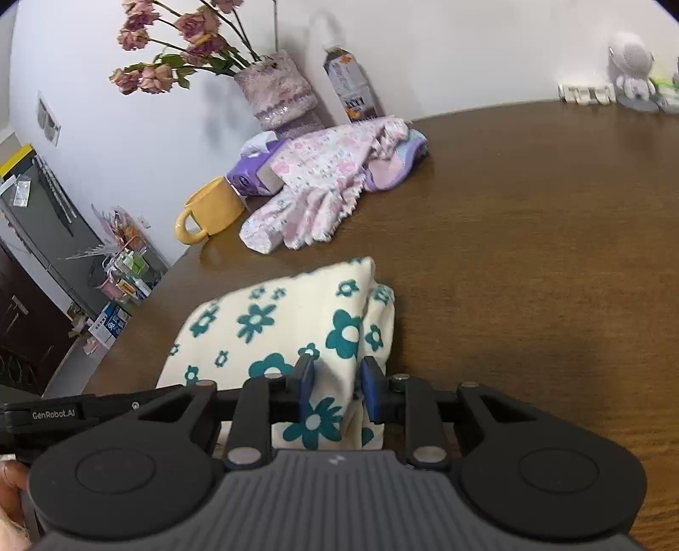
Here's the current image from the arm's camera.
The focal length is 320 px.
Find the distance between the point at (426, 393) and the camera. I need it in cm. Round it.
9 cm

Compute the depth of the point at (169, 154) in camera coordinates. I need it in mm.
983 mm

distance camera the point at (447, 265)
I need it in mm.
239 mm

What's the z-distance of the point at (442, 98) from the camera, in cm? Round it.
51 cm

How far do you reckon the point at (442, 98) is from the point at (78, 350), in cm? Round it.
427 cm

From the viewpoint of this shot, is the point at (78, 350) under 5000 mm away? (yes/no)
Yes

